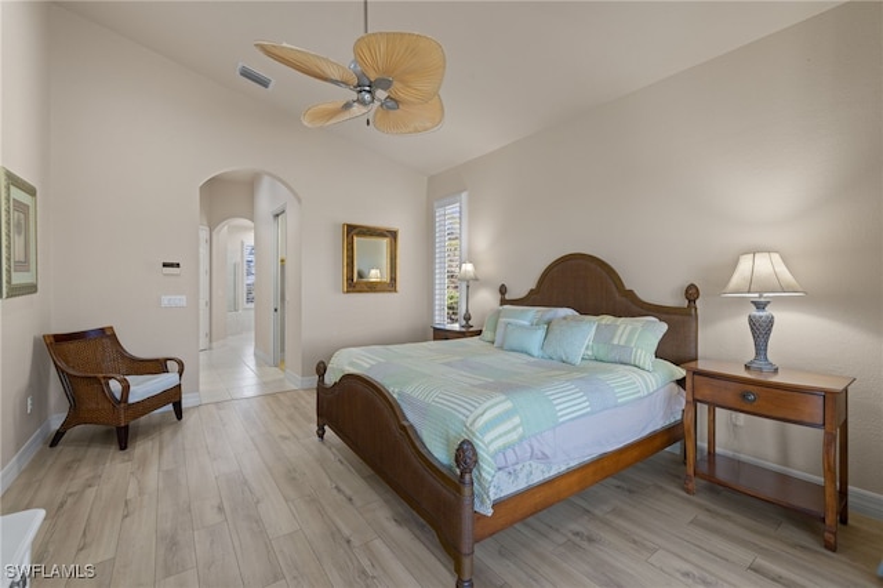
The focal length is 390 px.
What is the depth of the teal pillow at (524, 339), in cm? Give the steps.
Edges: (503, 339), (544, 339)
True size ≈ 34.2 cm
Size in the image = 544 − 503 = 41 px
Distance from the camera = focal length × true size / size in the image = 390 × 34.2 / 41 = 325.3 cm
